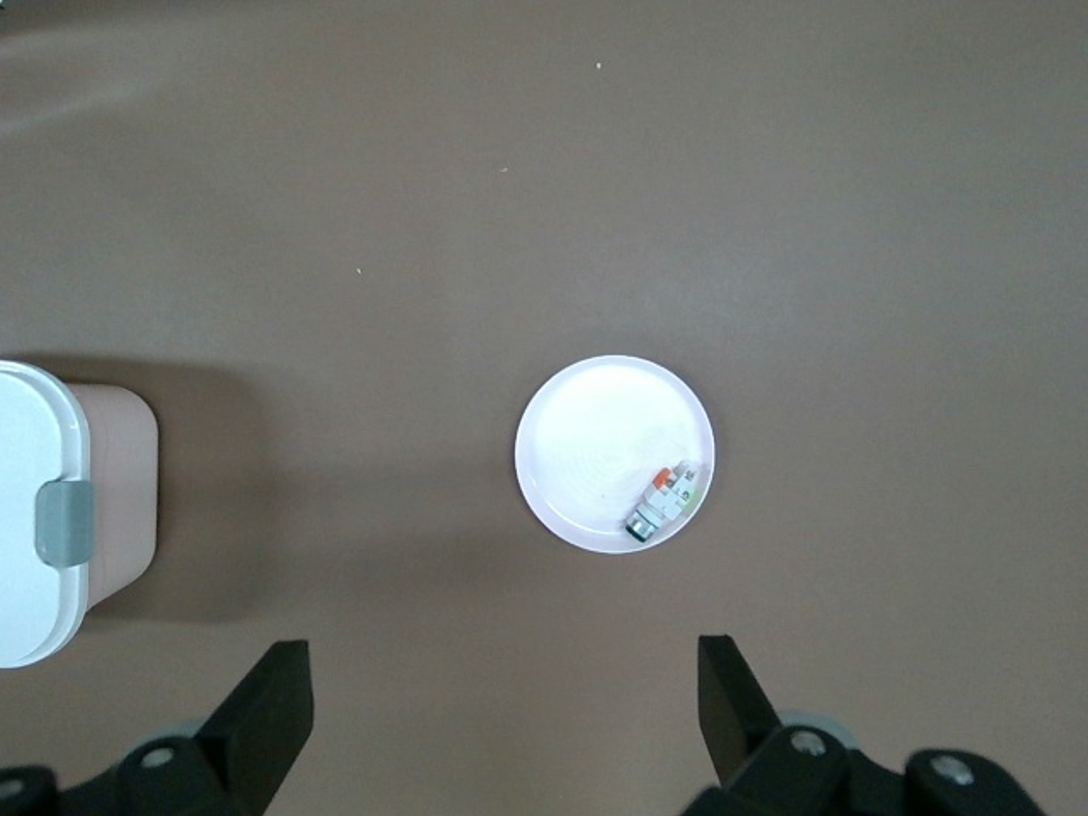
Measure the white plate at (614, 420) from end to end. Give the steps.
True span ≈ 18.3 cm
Edges: (515, 454), (713, 454)
Span in the image = 713 - 515 = 198 px
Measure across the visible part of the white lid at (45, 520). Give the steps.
True span ≈ 21.8 cm
Edges: (45, 373), (45, 657)
Span in the image = 657 - 373 = 284 px
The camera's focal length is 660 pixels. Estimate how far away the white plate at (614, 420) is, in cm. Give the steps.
Distance = focal length × true span / span in the image = 660 × 18.3 / 198 = 61.0 cm
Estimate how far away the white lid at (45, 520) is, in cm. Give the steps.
Distance = focal length × true span / span in the image = 660 × 21.8 / 284 = 50.7 cm
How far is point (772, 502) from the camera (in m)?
0.621
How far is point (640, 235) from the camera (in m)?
0.611
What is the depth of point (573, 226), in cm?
61.3
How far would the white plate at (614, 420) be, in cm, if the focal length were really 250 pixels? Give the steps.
Distance = focal length × true span / span in the image = 250 × 18.3 / 198 = 23.1 cm
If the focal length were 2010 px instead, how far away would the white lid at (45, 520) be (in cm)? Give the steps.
Distance = focal length × true span / span in the image = 2010 × 21.8 / 284 = 154.3 cm
